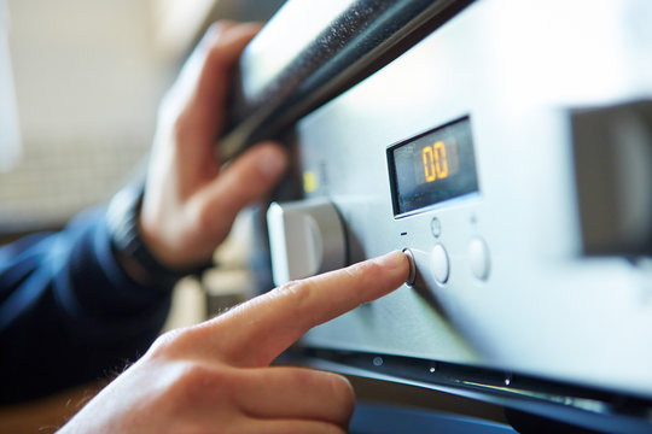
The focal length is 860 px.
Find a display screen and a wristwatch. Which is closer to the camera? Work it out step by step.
Display screen: pixel (432, 168), depth ≈ 32.6 cm
Wristwatch: pixel (135, 242), depth ≈ 55.3 cm
Depths: 32.6 < 55.3
Closer to the camera: display screen
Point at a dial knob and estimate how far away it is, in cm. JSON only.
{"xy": [304, 239], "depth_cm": 37.9}
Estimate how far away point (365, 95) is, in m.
0.359
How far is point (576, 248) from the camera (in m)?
0.277
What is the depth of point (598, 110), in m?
0.273
